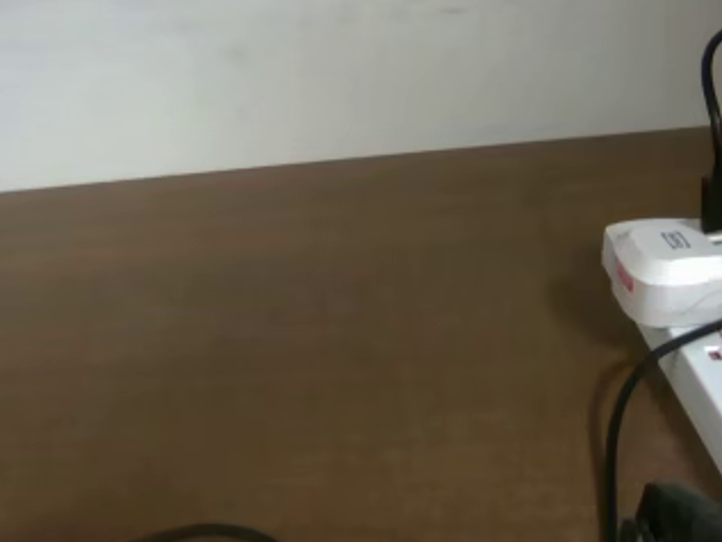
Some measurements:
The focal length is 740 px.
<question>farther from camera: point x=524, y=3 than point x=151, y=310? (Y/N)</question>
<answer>Y.</answer>
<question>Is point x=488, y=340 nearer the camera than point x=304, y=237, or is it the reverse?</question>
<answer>point x=488, y=340</answer>
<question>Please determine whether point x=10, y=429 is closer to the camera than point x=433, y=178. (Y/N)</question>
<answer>Y.</answer>
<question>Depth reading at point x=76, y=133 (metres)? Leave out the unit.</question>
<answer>0.597</answer>
